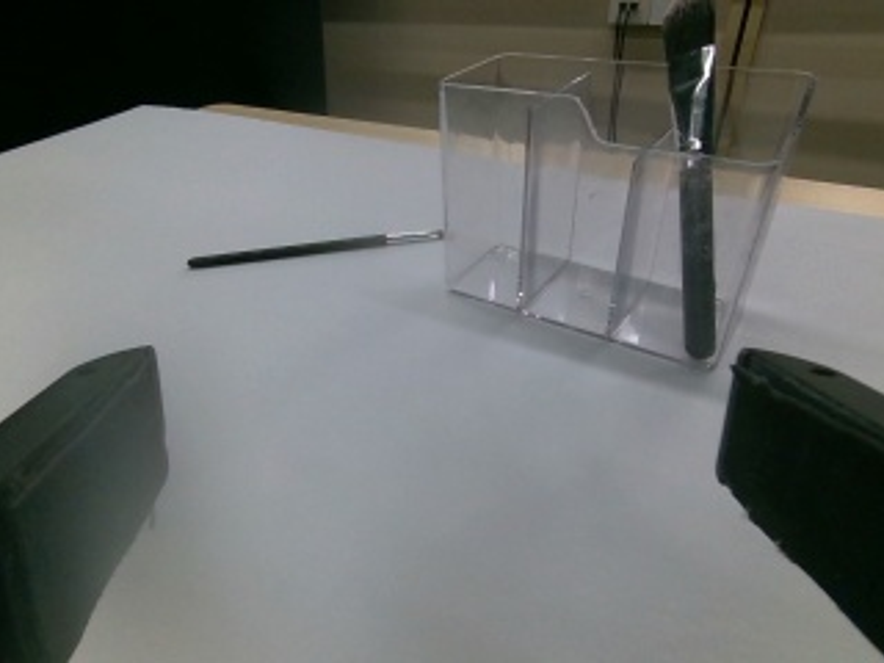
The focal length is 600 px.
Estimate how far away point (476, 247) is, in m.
0.275
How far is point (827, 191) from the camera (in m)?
0.412
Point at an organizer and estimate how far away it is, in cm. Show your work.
Location: (564, 158)
Edges: (447, 199), (766, 220)
Span in the image = √((766 − 447)² + (220 − 199)²) = 320 px
Real span ≈ 12.4 cm
Distance from the camera = focal length × real span / span in the image = 600 × 12.4 / 320 = 23.2 cm
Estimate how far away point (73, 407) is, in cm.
7.1
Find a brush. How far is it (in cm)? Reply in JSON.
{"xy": [680, 48], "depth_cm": 23.3}
